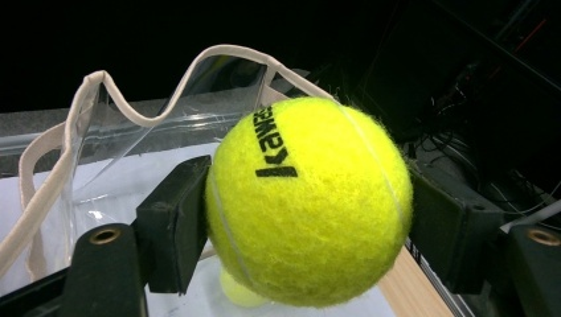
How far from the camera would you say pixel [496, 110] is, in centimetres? About 144.5 centimetres
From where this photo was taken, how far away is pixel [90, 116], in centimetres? About 25.4 centimetres
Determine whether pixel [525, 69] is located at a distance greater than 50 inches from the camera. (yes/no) No
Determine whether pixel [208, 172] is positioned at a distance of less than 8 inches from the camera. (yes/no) Yes
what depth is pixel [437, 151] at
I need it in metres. About 1.645 metres
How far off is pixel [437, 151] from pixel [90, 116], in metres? About 1.755 metres
